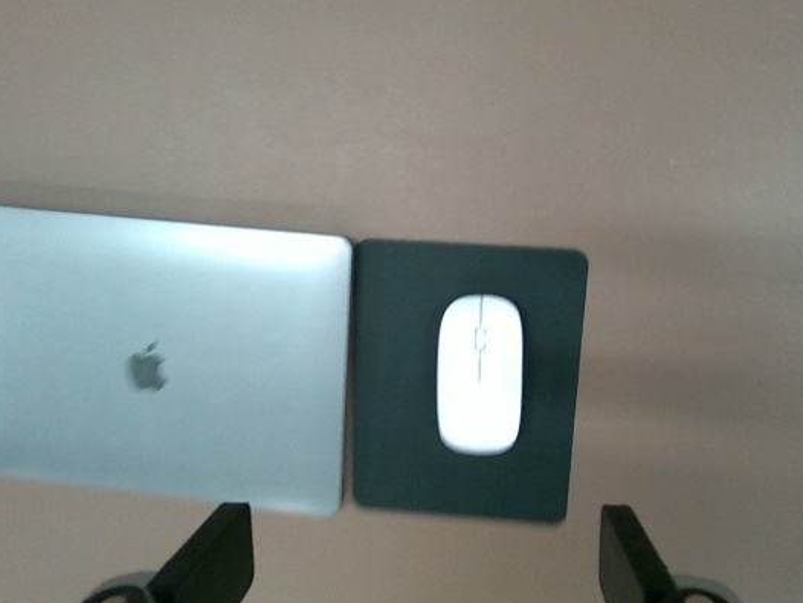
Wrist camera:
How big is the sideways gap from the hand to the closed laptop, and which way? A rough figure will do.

Left: 22 centimetres.

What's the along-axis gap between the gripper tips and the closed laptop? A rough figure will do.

About 27 centimetres.

